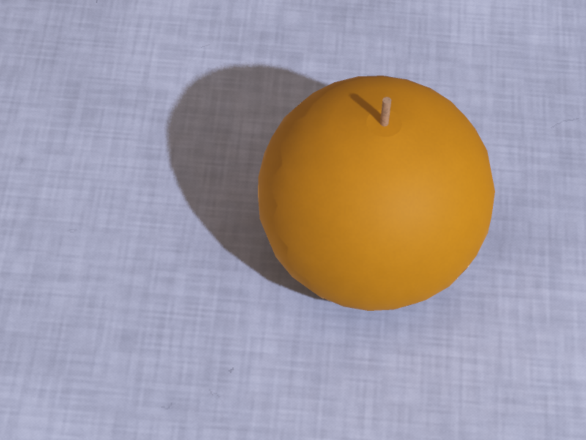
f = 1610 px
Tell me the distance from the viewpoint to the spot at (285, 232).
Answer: 47.8 centimeters, roughly.
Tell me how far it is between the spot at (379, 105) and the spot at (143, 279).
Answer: Somewhere around 9.9 centimeters.
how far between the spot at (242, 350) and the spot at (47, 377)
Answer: They're about 6.1 centimeters apart.
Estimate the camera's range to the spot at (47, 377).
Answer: Estimated at 49.4 centimeters.
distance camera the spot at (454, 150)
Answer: Close to 47.3 centimeters.
